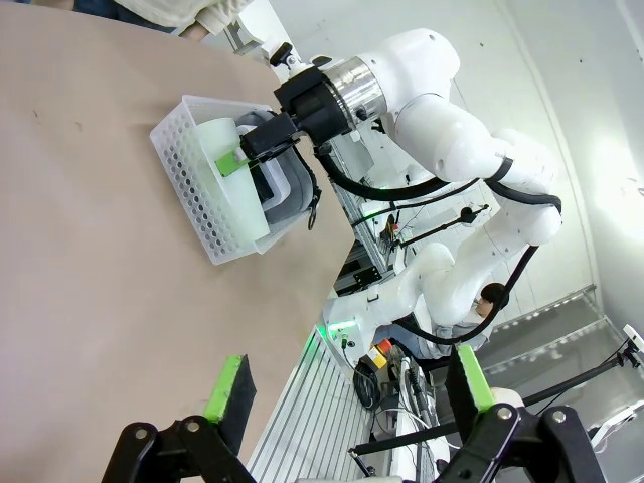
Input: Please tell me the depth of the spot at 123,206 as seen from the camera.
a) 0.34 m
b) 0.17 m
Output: a
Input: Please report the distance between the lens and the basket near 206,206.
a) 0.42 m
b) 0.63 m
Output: a
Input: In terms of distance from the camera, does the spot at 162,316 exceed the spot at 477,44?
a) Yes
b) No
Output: b
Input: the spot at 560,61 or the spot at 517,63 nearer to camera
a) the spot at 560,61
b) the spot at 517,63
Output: a
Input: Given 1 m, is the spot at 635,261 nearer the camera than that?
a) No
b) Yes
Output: a
